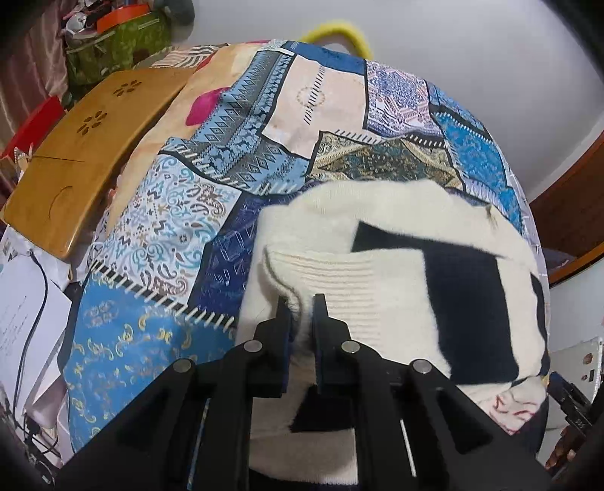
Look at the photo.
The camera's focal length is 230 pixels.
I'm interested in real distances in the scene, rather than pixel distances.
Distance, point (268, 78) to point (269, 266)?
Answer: 39.1 centimetres
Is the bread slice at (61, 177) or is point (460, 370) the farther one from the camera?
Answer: no bread slice in this image
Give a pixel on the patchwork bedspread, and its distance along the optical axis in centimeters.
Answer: (227, 151), 26.0 centimetres
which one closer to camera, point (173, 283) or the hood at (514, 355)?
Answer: not found
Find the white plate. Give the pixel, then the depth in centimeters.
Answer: can't see any white plate
